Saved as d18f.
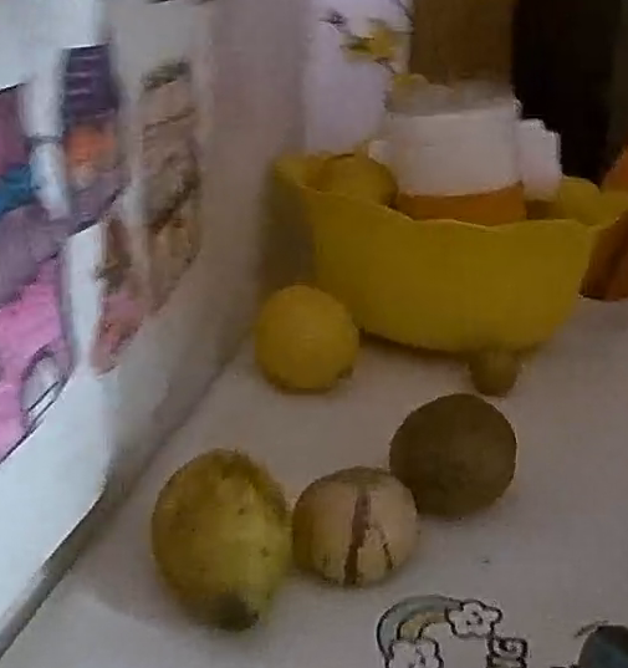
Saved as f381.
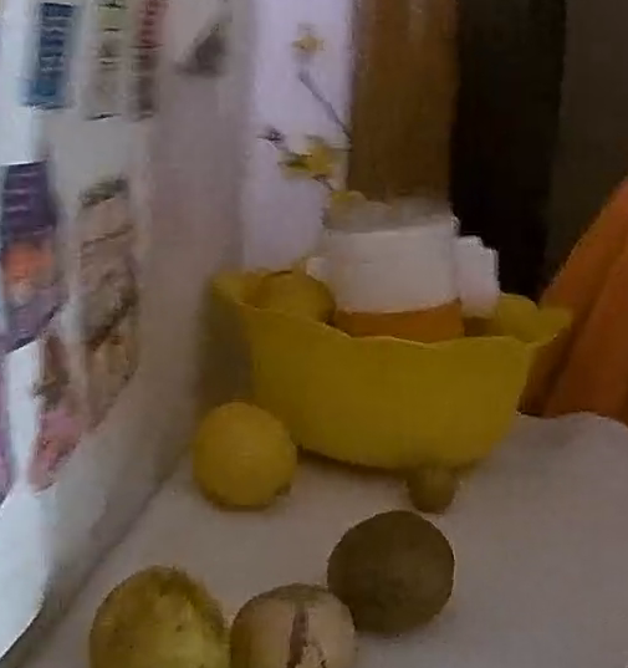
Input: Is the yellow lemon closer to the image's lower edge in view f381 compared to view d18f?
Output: yes
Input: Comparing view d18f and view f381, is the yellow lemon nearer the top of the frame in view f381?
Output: no
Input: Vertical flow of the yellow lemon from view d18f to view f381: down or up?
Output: down
